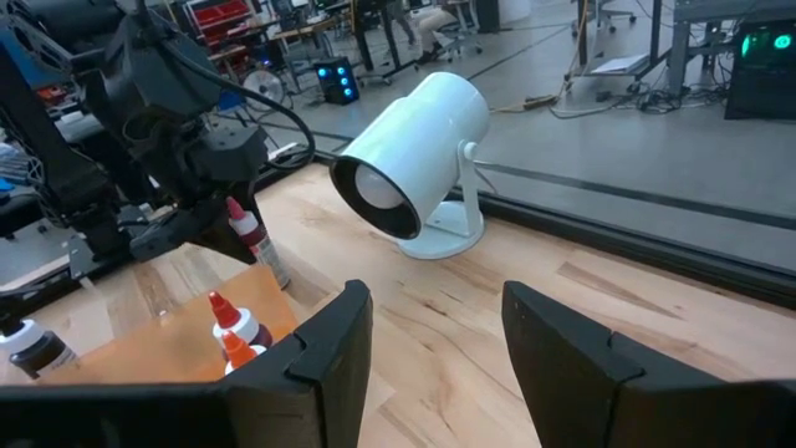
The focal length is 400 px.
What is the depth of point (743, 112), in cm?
228.1
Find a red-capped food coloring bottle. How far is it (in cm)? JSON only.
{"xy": [253, 232], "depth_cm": 42.4}
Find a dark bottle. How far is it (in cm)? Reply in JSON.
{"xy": [37, 350], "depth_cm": 35.3}
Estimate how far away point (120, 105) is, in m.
0.310
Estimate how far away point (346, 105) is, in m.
4.185
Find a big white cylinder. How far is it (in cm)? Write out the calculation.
Location: (432, 120)
Edge pixels: (362, 217), (464, 80)
Apparent span = sqrt((464 - 362)**2 + (217 - 80)**2) = 171 px
Physical span ~ 17.5 cm
Distance = focal length * physical span / apparent span = 400 * 17.5 / 171 = 40.9 cm
